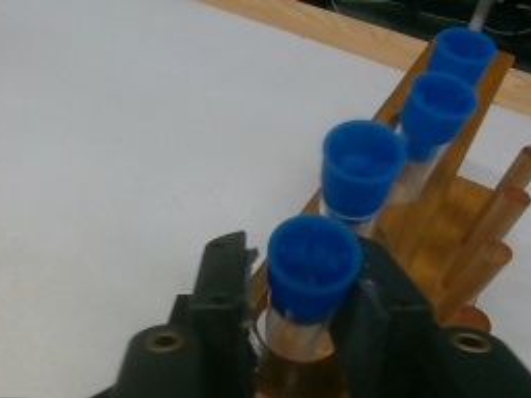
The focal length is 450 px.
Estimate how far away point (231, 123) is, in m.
0.298
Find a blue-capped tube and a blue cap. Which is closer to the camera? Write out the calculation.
Blue-capped tube: at (440, 100), depth ≈ 11.4 cm
Blue cap: at (316, 253), depth ≈ 8.3 cm
Compare the depths: 8.3 < 11.4
Closer: blue cap
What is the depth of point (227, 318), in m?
0.075
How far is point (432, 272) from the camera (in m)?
0.208
